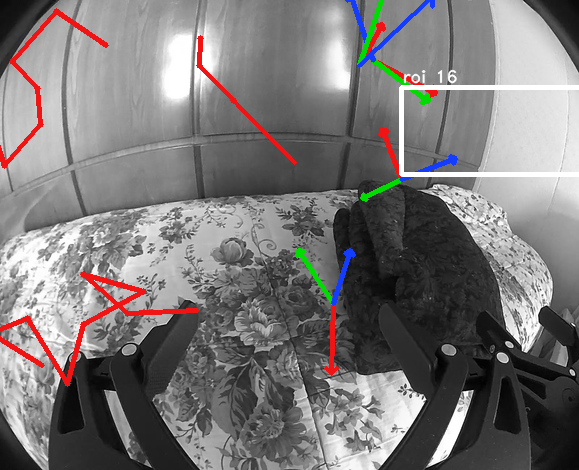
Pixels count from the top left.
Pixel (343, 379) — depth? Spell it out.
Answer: Nineteen centimetres.
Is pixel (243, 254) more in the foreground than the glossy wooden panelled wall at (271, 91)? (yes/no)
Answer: Yes.
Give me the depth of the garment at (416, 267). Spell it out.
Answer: Fifteen centimetres.
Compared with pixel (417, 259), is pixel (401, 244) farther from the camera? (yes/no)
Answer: Yes.
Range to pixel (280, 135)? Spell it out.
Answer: Forty-nine centimetres.
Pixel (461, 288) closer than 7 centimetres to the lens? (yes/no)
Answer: No.
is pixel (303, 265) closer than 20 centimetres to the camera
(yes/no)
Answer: No.
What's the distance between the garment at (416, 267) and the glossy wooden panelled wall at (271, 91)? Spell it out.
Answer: Forty-seven centimetres.
